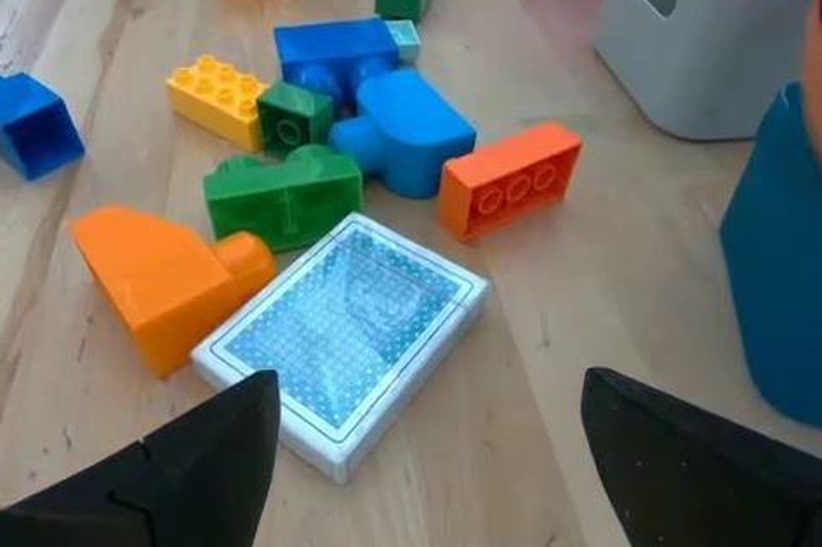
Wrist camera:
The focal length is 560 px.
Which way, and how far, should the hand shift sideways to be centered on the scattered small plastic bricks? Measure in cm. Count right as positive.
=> -3.7
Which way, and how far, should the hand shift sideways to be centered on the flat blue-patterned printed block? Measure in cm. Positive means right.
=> -2.2
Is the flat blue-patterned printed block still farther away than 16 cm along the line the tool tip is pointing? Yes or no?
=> no
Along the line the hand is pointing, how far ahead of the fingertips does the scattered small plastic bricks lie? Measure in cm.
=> 18.4
